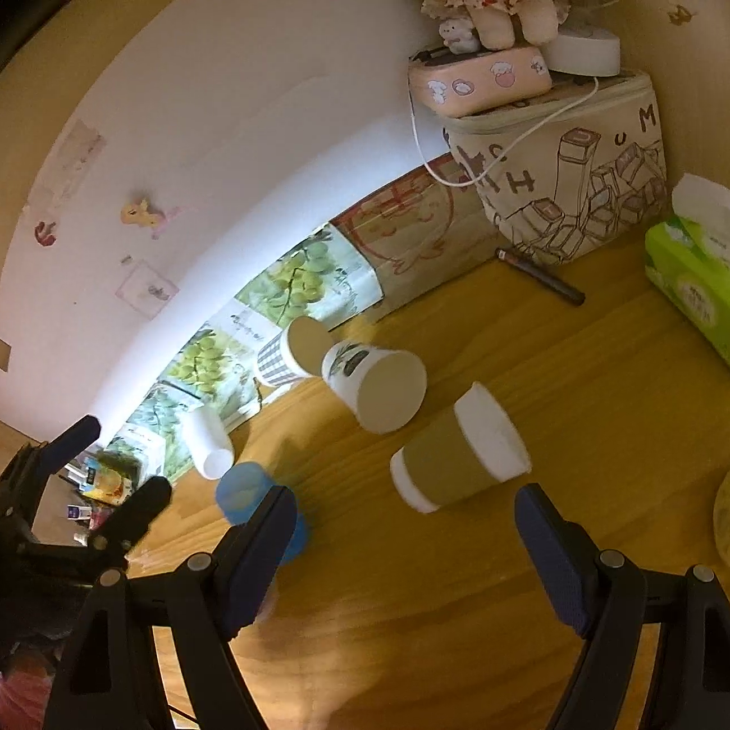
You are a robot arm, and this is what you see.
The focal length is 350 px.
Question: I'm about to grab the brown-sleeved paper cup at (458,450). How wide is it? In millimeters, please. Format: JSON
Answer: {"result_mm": 58}

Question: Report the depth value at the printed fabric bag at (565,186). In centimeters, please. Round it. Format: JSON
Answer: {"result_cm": 23}

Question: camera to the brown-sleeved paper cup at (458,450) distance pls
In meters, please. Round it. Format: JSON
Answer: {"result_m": 0.21}

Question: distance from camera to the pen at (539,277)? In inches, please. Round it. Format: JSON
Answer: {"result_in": 12}

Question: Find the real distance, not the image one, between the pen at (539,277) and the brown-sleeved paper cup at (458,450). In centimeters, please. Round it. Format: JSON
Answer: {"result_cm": 19}

